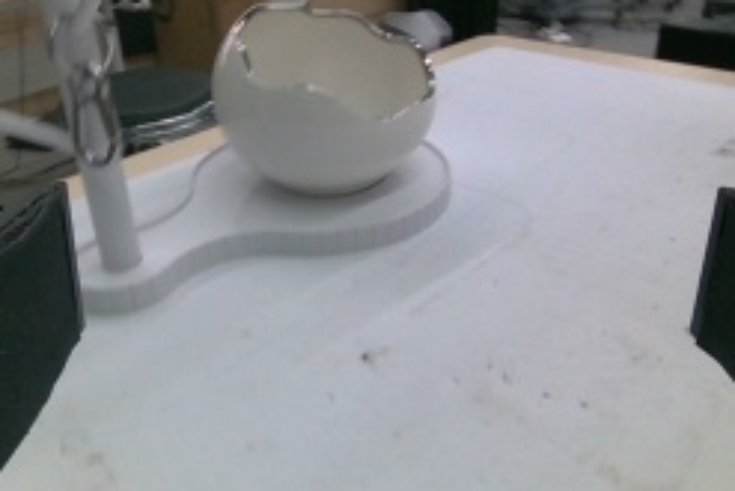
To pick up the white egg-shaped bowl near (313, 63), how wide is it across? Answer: Approx. 12.5 cm
